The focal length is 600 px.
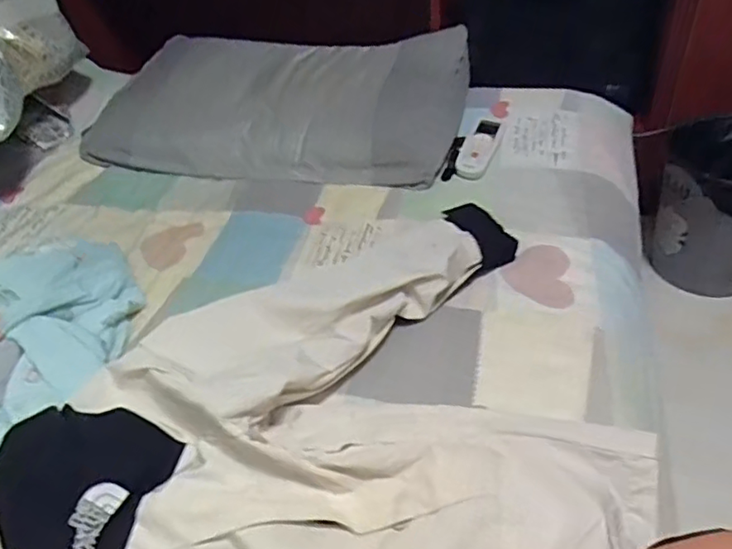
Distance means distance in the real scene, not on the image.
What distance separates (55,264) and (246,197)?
331 mm

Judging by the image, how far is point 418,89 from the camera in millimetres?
1107

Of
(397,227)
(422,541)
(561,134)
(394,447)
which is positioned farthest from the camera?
(561,134)

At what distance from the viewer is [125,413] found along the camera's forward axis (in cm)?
61.4

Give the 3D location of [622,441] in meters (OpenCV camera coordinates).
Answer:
(0.247, 0.161, 0.575)

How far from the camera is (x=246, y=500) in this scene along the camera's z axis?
1.784 feet

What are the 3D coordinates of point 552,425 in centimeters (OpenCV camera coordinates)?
(18.7, 15.1, 59.9)

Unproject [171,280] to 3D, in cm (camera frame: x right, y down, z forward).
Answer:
(-28.6, 0.9, 87.7)

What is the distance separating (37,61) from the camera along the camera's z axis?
43.16 inches

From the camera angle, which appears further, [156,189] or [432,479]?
[156,189]

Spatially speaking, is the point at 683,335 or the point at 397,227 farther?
the point at 683,335

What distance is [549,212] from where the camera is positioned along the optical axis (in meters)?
0.936

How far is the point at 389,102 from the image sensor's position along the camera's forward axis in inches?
43.21

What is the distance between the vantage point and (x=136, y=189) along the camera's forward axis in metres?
1.088

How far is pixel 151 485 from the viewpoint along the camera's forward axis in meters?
0.580

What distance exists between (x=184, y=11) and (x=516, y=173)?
81.4 cm

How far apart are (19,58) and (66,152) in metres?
0.189

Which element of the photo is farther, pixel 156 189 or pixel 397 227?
pixel 156 189

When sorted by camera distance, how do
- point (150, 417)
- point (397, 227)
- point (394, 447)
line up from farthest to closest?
point (397, 227), point (150, 417), point (394, 447)

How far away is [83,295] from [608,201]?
80.3 cm

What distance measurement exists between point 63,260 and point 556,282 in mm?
661

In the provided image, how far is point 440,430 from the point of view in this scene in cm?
59.4

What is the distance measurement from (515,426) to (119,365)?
435 millimetres
